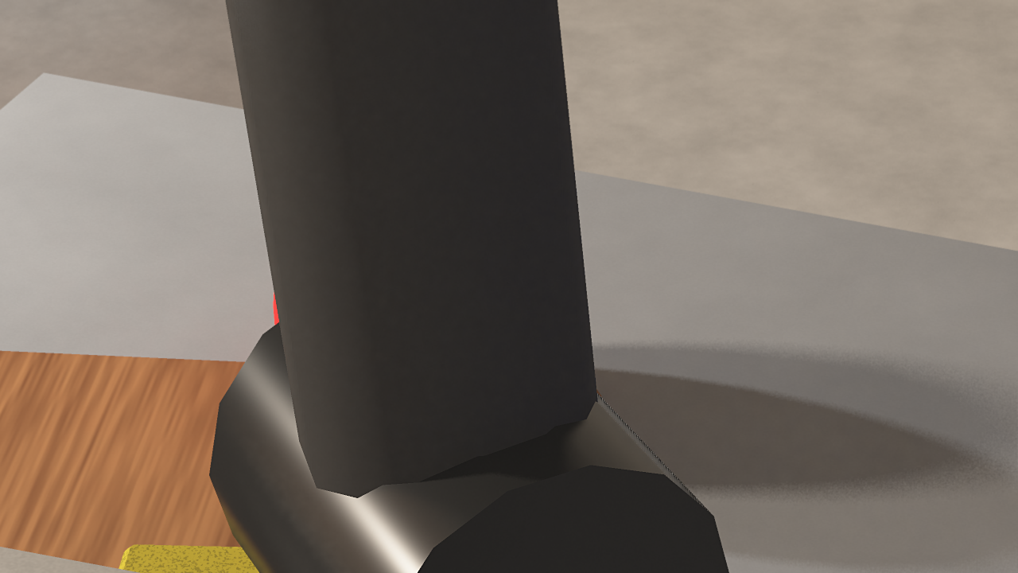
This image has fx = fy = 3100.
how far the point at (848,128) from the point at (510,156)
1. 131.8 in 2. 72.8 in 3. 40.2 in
2
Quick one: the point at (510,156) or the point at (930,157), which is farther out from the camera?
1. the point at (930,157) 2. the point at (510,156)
1
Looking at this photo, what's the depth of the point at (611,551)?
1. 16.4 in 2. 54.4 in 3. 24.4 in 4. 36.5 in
3
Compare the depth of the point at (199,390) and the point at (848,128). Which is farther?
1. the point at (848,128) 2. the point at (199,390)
1
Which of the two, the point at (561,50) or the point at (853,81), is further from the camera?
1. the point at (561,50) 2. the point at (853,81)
2
